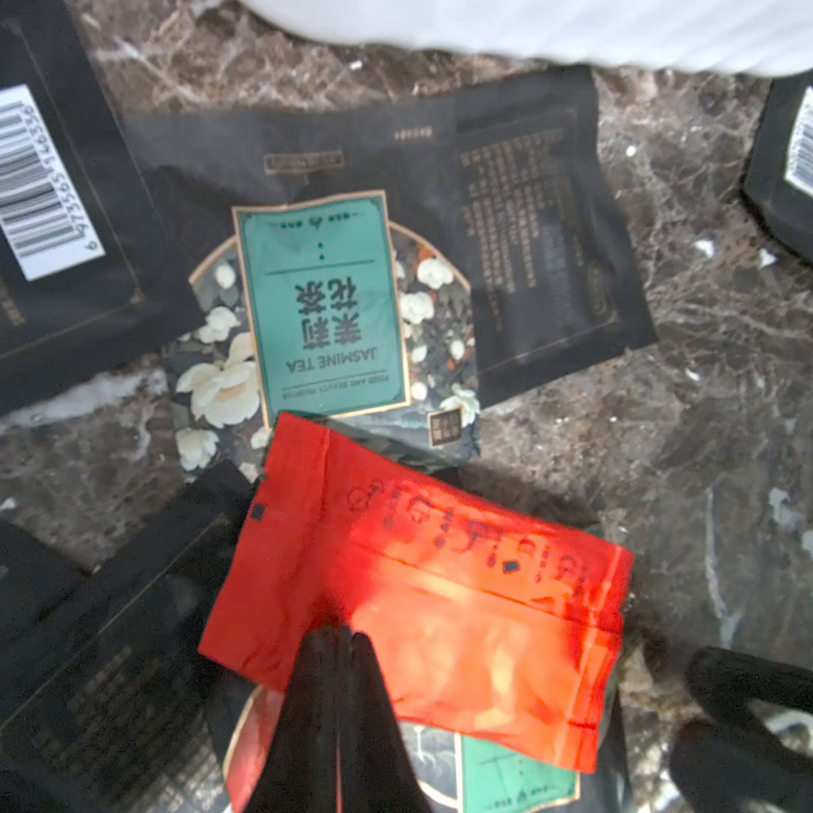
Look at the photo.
Prompt: Shift needed to aim at the red sachet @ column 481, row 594, excluding any forward motion, in cm? No need to be exact. Say it as you would aloud.
Response: right three centimetres / up zero centimetres

